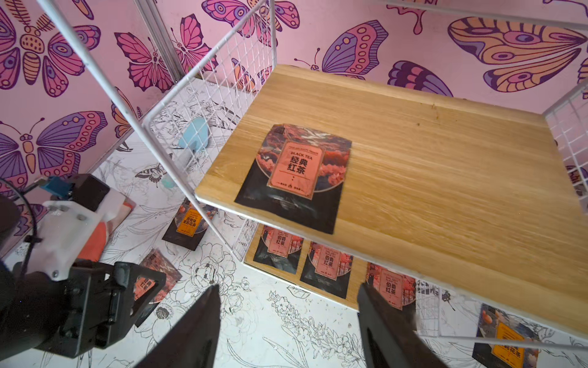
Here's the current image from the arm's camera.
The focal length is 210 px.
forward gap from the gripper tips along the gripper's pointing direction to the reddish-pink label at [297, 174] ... 3.7 inches.
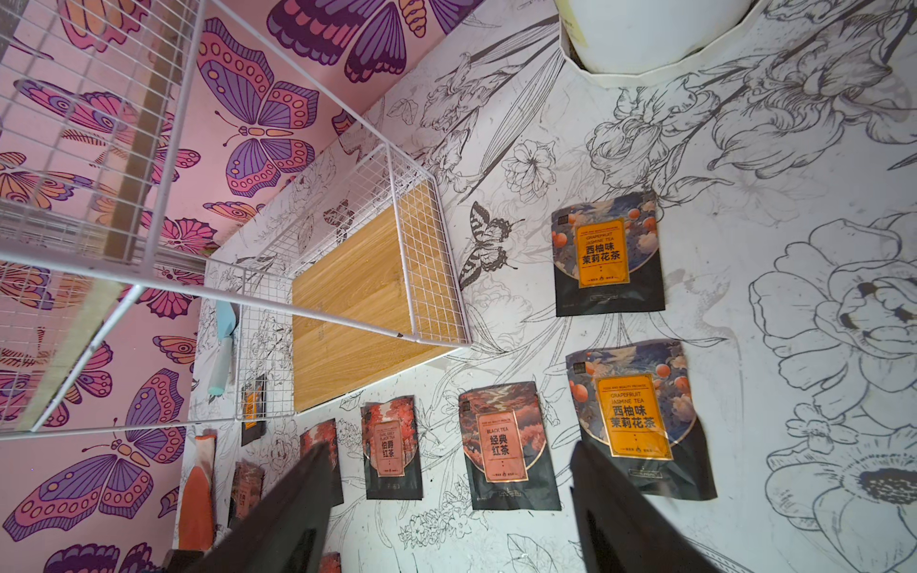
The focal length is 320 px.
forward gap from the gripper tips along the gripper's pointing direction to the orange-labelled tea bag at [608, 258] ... 6.8 inches.
